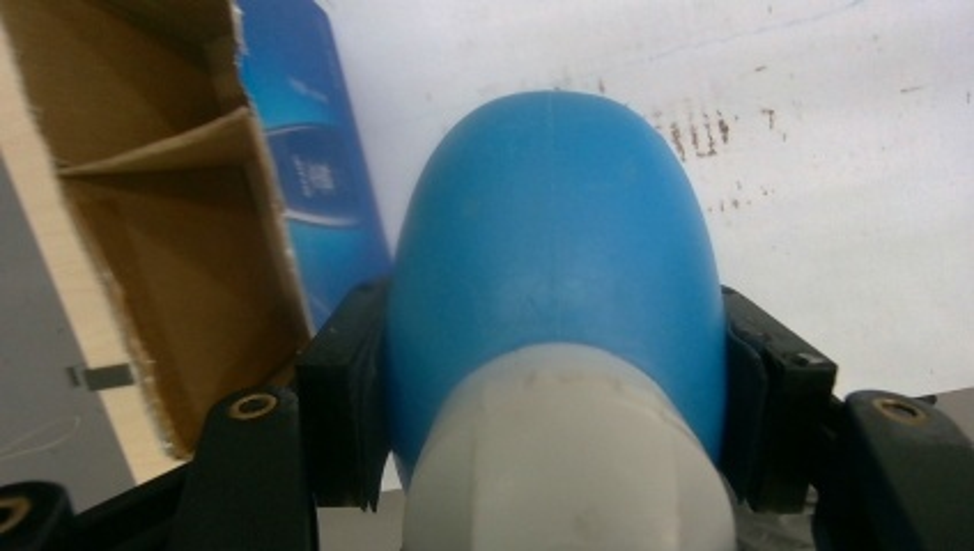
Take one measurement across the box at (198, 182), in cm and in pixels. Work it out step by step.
Real span: about 10.6 cm
Edges: (80, 234), (289, 142)
Span in pixels = sqrt((289 - 80)^2 + (234 - 142)^2) = 228 px
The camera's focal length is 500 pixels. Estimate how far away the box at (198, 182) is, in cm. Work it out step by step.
Distance from the camera = focal length * real span / span in pixels = 500 * 10.6 / 228 = 23.2 cm
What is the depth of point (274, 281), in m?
0.39
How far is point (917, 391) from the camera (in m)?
0.39
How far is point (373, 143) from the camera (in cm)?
37.7
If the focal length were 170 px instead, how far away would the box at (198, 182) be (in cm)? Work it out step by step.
Distance from the camera = focal length * real span / span in pixels = 170 * 10.6 / 228 = 7.9 cm
